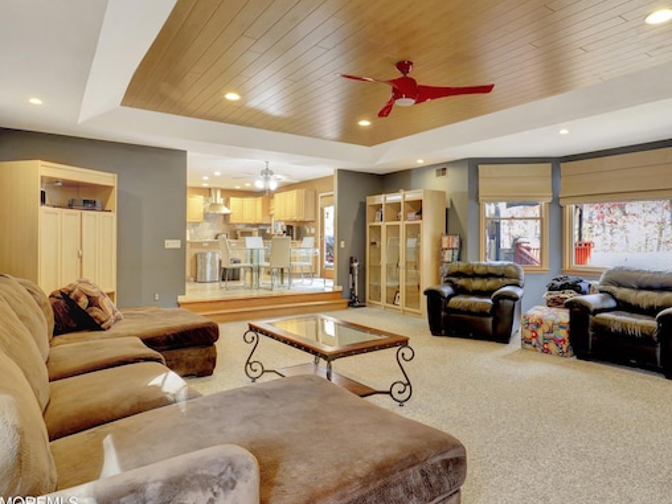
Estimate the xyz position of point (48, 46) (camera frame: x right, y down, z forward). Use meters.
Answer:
(-2.04, -1.47, 3.17)

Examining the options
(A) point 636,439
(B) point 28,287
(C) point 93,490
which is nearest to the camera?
(C) point 93,490

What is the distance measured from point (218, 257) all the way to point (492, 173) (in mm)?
6079

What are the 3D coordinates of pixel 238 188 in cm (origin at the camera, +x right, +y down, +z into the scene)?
(-253, -169, 1139)

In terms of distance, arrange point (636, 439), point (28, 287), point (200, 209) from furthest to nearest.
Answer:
1. point (200, 209)
2. point (28, 287)
3. point (636, 439)

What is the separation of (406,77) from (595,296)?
3.06 metres

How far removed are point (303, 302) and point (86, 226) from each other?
10.9 ft

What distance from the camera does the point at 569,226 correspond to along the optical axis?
246 inches

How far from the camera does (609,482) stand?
209 centimetres

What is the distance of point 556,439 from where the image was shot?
256 cm

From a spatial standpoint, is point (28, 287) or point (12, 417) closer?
point (12, 417)

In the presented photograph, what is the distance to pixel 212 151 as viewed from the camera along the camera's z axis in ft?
20.0

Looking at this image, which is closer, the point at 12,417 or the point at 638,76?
the point at 12,417

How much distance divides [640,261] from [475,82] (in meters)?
3.79

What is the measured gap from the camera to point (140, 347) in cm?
297

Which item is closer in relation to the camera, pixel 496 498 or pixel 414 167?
pixel 496 498

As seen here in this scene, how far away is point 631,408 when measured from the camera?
3.00 metres

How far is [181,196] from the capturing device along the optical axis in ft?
21.6

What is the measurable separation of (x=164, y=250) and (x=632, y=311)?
20.1ft

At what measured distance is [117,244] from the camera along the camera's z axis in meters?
6.08

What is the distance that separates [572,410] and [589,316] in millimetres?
1528

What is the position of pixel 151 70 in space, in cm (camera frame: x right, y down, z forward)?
(-158, -157, 377)

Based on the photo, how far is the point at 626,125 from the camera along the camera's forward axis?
14.7ft
